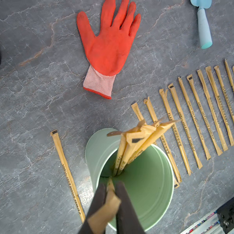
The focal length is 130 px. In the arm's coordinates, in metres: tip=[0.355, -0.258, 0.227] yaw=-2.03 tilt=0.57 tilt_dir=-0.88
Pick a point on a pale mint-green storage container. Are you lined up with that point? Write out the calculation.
Pale mint-green storage container: pixel (151, 182)
Going straight down, the gripper lands at: (95, 164)
Offset right in the picture ≈ 0.096 m
Offset up in the picture ≈ -0.044 m
Picture right, in the arm's axes = (cos(yaw), sin(yaw)) = (cos(-2.03), sin(-2.03)) = (-0.443, -0.896)
Picture up, in the arm's axes = (-sin(yaw), cos(yaw)) = (0.896, -0.443)
Move = offset right * picture right + offset up * picture up = 0.096 * (-0.443, -0.896) + (-0.044) * (0.896, -0.443) = (-0.082, -0.067) m
New position = tip + move = (0.355, -0.258) + (-0.082, -0.067) = (0.273, -0.325) m
Distance to move = sqrt((-0.082)^2 + (-0.067)^2) = 0.106 m
Lined up (within 0.02 m)? 0.106 >= 0.02, so no
